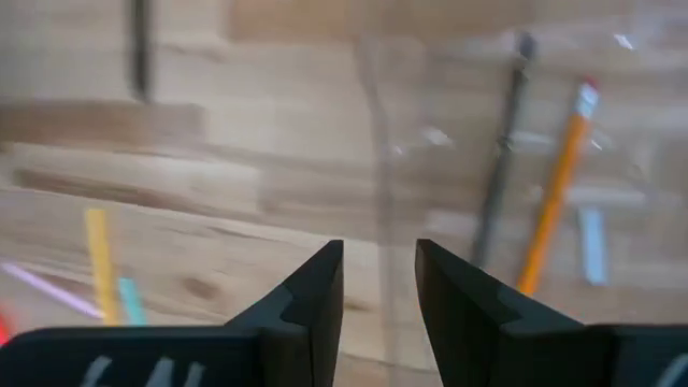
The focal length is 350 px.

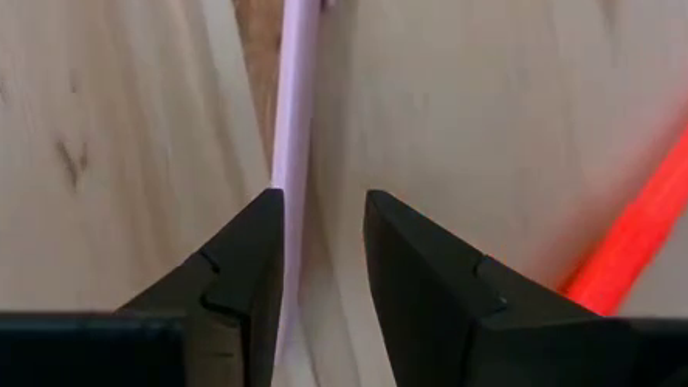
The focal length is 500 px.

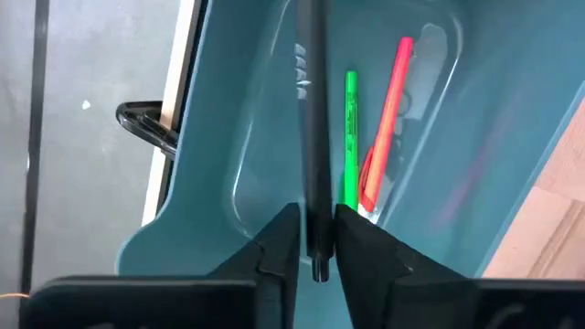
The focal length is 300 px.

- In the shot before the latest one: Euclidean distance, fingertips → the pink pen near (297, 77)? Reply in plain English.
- Distance from the fingertips to the pink pen near (297, 77): 4.2 cm.
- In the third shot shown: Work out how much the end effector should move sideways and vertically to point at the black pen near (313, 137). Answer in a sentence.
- The alignment correction needed for the black pen near (313, 137) in the gripper's own frame is 0.4 cm left and 3.1 cm up.
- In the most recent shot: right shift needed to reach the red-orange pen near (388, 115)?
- Yes.
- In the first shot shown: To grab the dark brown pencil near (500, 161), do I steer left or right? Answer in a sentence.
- For alignment with the dark brown pencil near (500, 161), the direction of travel is right.
